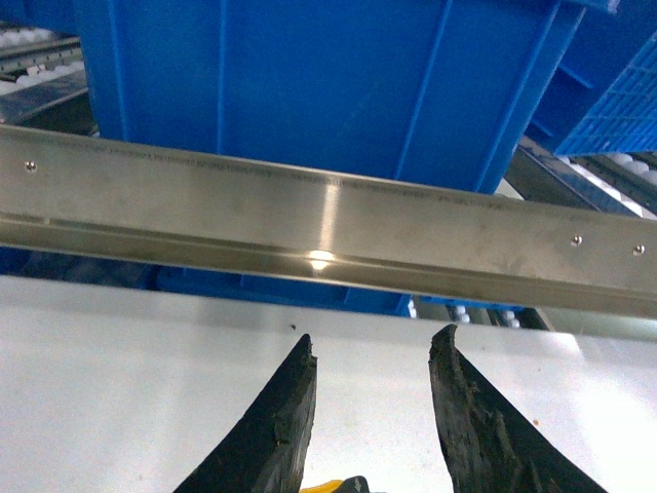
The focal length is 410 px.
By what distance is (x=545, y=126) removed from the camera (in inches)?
21.38

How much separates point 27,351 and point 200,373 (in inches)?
5.55

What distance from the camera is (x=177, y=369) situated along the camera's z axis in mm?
347

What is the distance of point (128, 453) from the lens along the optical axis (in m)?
0.295

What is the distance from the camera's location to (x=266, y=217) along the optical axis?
0.294m

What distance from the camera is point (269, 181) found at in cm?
27.6

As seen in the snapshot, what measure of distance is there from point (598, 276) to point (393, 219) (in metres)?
0.192

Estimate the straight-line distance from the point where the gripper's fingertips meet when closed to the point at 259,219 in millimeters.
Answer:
209

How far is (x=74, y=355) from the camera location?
340mm

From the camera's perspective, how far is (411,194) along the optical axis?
29.0 cm

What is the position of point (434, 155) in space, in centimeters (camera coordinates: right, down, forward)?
(7.3, -7.3, 30.3)

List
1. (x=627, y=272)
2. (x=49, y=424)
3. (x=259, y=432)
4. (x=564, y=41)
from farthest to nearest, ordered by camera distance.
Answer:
1. (x=627, y=272)
2. (x=49, y=424)
3. (x=564, y=41)
4. (x=259, y=432)

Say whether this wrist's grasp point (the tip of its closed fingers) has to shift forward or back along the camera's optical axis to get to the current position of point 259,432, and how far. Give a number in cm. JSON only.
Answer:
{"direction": "back", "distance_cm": 3.3}

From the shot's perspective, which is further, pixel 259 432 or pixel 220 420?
pixel 220 420

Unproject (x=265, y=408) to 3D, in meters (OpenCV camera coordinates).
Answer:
(-0.013, 0.028, 0.074)

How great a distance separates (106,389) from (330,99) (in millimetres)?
282

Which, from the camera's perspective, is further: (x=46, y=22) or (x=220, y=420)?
(x=46, y=22)

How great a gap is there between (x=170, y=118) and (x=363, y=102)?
0.134m

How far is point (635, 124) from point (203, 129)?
63.8 cm

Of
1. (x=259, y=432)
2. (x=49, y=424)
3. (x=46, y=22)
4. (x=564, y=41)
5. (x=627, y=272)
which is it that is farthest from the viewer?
(x=46, y=22)

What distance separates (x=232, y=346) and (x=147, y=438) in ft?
0.320

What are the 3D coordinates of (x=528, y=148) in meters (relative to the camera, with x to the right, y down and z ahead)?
(0.221, -0.123, 0.472)

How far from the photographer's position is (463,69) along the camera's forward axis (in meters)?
0.268

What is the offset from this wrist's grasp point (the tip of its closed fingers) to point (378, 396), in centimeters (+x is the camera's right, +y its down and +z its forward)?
(2.8, 10.2, 26.0)

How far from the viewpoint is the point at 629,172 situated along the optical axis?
2.070ft

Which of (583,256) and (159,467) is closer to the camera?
(159,467)

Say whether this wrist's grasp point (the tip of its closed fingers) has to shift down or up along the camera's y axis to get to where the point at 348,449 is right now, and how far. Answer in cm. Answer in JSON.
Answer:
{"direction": "down", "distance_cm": 13.1}
